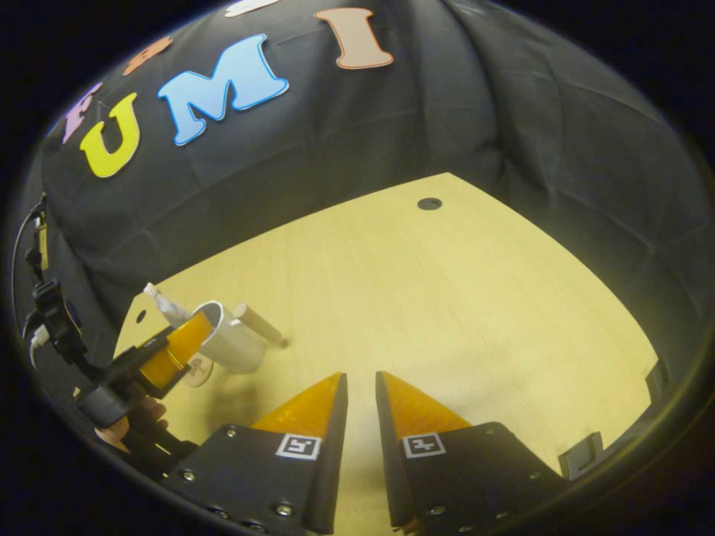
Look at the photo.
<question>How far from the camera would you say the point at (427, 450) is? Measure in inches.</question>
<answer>roughly 2.3 in</answer>
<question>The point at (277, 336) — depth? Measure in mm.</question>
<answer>roughly 281 mm</answer>
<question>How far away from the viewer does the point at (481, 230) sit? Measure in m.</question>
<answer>roughly 0.380 m</answer>
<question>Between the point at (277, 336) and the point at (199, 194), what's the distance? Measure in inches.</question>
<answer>roughly 20.4 in</answer>
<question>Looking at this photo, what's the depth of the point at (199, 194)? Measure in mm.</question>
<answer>roughly 517 mm</answer>
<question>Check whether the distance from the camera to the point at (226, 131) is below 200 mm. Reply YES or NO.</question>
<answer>NO</answer>
